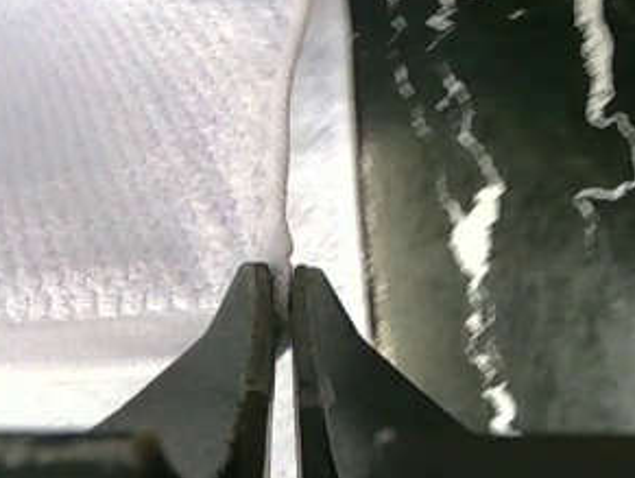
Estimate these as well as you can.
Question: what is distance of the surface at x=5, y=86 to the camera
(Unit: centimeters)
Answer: around 23.1 cm

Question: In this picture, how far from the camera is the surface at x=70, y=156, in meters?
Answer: around 0.219 m

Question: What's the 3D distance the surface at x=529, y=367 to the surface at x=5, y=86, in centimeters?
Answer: around 16.9 cm

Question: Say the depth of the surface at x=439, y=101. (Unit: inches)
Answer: around 9.4 in

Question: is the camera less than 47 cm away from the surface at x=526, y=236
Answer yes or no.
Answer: yes

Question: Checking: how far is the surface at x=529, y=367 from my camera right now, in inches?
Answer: around 10.0 in

